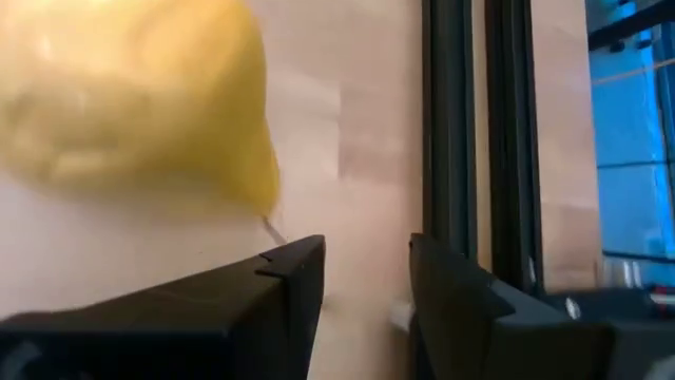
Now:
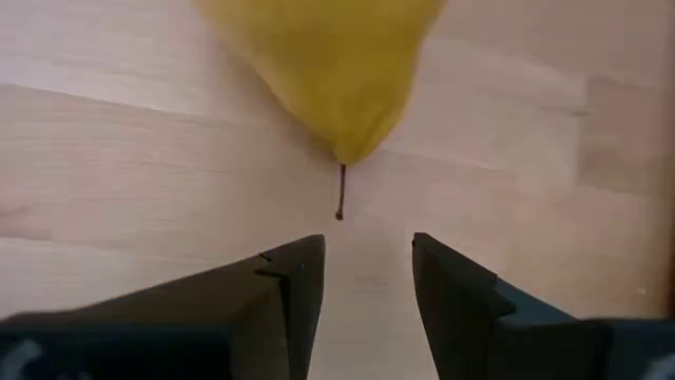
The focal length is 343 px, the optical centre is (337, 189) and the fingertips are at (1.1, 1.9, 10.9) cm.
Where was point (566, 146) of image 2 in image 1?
[328, 145]
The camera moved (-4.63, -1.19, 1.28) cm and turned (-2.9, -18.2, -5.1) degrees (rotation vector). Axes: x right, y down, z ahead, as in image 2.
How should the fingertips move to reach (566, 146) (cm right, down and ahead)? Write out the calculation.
In image 1: (328, 145)
Lens distortion: small
Corrected for the turn = (328, 145) rotated by (2.9, 18.2, 5.1) degrees = (445, 129)
Parallax in x = 445 - 566 = -121 px
Pixels from centre = 445 - 337 = 108 px
Depth = (focal length · move right - pixels from centre · move ahead) / parallax = (343 · (-4.63) - 108 · 1.28) / (-121) = (-1588.09 - 138.24) / (-121) = -1726.33 / (-121) = 14.3 cm
Right of the camera ≈ 9.7 cm
Down from the camera ≈ -1.8 cm
From the fingertips = (right, down, depth) - fingertips = (9.7, -1.8, 14.3) - (1.1, 1.9, 10.9) = (8.6, -3.7, 3.4) cm
Between the fingers? no
